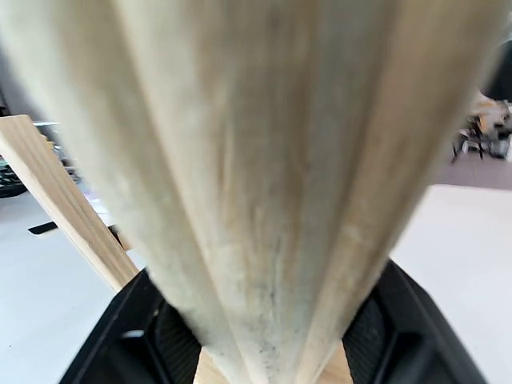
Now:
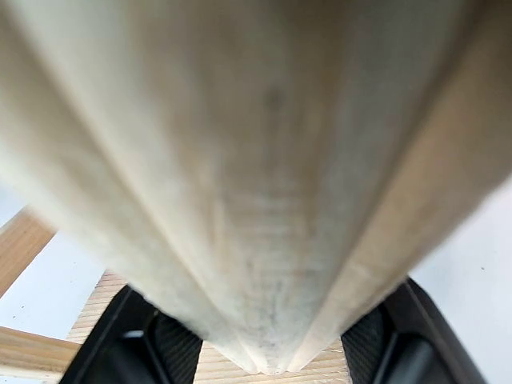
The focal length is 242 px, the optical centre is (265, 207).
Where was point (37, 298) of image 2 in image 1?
[29, 332]
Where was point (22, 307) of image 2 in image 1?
[12, 340]
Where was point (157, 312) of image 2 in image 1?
on the gripper
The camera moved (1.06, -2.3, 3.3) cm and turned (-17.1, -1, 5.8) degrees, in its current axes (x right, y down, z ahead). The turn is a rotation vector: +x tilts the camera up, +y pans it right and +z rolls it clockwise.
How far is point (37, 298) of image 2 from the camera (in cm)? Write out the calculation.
Match in image 1: (29, 332)
Lens distortion: small
With the camera's turn undone = (29, 332) rotated by (17.1, 1, -5.8) degrees = (70, 269)
Parallax in x = 70 - 37 = 33 px
Pixels from centre = 70 - 265 = -195 px
Depth = (focal length * move right - pixels from centre * move ahead) / parallax = (242 * 1.06 - (-195) * 3.3) / 33 = (256.52 - (-643.5)) / 33 = 900.02 / 33 = 27.3 cm
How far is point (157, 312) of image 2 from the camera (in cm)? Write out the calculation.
Match in image 1: it moves with the camera, so can't triangulate
Estimated depth ~ 5.7 cm
